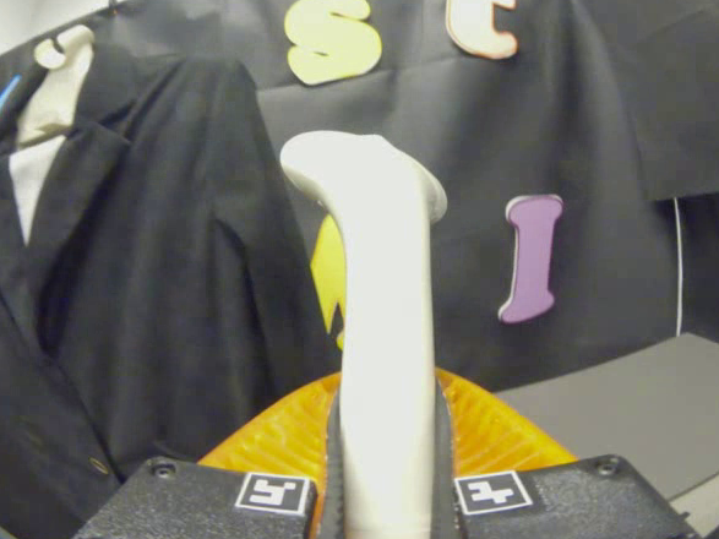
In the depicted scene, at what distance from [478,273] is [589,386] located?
15.24 inches

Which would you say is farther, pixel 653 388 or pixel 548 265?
pixel 548 265

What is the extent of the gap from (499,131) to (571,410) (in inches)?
24.40

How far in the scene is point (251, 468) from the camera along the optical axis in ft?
0.28

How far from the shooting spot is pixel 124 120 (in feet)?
0.87

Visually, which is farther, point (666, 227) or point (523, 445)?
point (666, 227)

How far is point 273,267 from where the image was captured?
29.4cm

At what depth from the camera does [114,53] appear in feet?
0.91

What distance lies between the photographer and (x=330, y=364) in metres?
0.35

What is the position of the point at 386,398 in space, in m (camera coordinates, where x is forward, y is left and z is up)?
(0.111, -0.007, -0.044)

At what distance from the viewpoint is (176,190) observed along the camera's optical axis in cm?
27.4

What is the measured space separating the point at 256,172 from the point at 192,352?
0.547ft

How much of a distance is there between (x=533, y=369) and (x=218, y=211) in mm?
844

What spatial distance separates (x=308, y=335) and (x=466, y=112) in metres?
0.62

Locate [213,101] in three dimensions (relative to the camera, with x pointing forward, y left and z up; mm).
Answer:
(287, 127, 156)

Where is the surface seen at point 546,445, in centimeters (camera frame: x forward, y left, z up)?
(8.8, -4.8, -5.7)

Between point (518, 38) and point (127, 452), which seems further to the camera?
point (518, 38)

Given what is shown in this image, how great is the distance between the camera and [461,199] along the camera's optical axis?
2.487 ft

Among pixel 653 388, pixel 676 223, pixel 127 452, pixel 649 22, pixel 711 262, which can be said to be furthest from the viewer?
pixel 676 223

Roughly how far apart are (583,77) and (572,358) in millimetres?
768

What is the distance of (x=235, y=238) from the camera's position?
0.28 meters

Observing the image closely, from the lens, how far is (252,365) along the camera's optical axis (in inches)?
10.90

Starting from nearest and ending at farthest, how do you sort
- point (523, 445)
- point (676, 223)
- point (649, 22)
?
point (523, 445) → point (649, 22) → point (676, 223)
